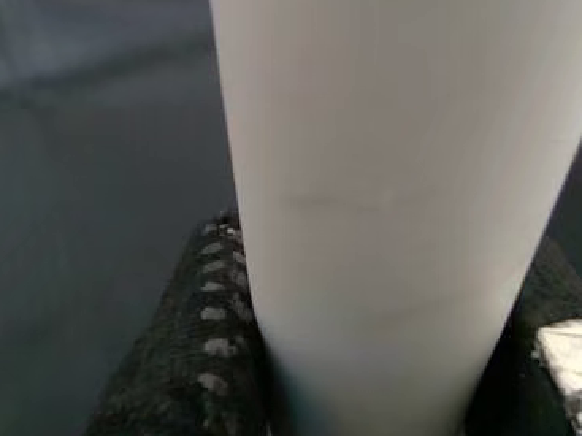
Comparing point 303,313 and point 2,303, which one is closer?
point 303,313

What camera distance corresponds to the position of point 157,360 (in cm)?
6.3

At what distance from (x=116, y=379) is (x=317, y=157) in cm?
3.0

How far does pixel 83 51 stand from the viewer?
29.5 centimetres

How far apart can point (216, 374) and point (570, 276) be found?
39 millimetres

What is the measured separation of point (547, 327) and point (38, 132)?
228mm

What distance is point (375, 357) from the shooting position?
0.203 ft

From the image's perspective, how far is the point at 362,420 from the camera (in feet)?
0.23

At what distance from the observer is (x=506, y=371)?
6.9 centimetres

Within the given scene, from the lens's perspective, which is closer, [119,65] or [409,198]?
[409,198]

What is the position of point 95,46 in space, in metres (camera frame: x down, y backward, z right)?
(-0.080, -0.297, -0.091)

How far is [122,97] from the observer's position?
26.9 centimetres

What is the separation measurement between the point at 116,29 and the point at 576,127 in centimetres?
29.0

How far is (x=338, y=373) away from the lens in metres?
0.06

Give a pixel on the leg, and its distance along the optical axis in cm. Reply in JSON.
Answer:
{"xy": [406, 124], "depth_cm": 5.3}

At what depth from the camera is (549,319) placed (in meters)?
0.07

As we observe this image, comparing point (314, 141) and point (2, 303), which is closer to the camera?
point (314, 141)

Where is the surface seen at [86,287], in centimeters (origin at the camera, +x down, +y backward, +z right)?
(2.1, -19.7, -6.2)
